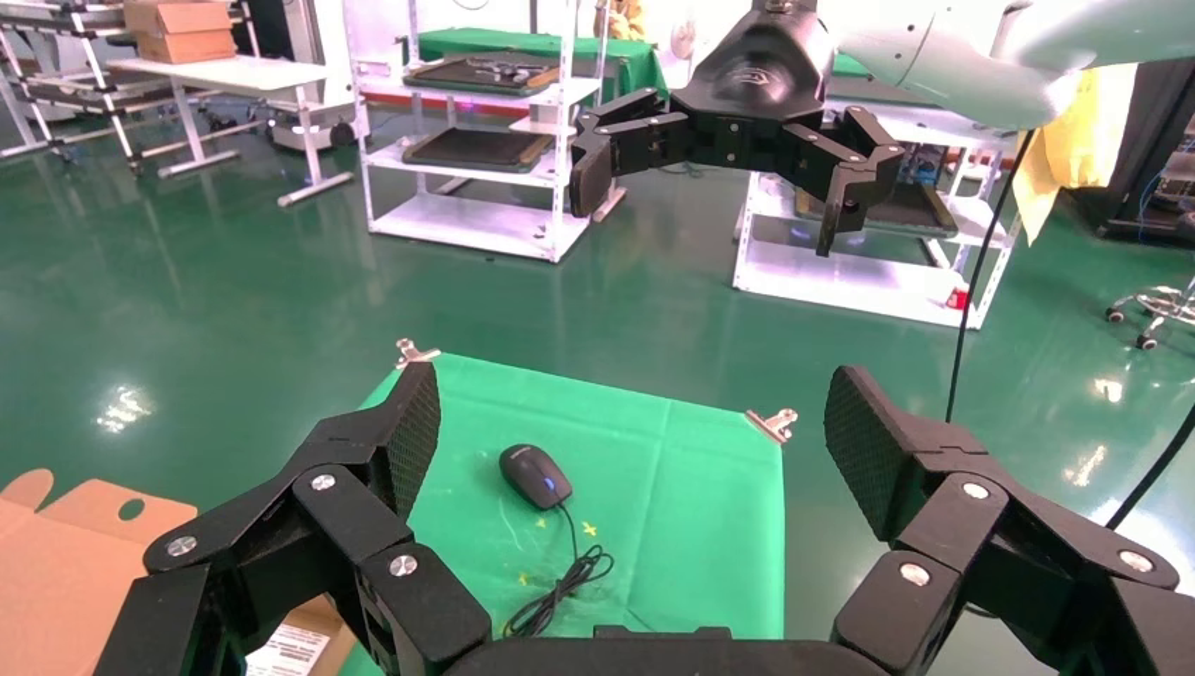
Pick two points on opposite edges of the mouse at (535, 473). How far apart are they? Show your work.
Physical span ≈ 5.4 cm
Edges: (517, 492), (550, 459)
Span in the image = √((550 − 517)² + (492 − 459)²) = 47 px
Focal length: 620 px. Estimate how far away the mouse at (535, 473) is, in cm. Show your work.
Depth = focal length × physical span ÷ span in the image = 620 × 5.4 ÷ 47 = 71.2 cm
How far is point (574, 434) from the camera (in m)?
0.840
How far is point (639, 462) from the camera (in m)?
0.801
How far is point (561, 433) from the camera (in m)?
0.842
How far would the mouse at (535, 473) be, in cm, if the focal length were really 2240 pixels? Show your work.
Depth = focal length × physical span ÷ span in the image = 2240 × 5.4 ÷ 47 = 257.4 cm
